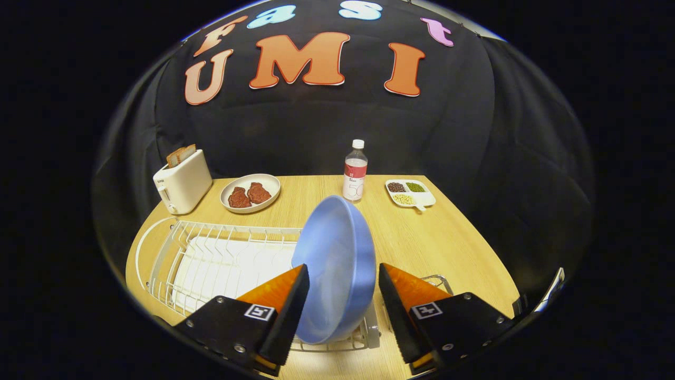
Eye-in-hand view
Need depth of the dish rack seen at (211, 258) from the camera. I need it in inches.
Roughly 10.4 inches.
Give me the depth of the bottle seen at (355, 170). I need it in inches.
The depth is 16.6 inches.
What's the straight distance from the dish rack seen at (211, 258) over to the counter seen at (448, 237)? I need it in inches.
Straight line: 22.2 inches.
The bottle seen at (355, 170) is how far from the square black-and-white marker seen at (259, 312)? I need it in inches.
About 15.6 inches.
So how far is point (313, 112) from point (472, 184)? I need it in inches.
approx 33.0 inches
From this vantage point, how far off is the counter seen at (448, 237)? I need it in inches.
That's 14.7 inches.
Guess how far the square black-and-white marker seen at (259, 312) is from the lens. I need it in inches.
The square black-and-white marker seen at (259, 312) sits about 2.4 inches away.
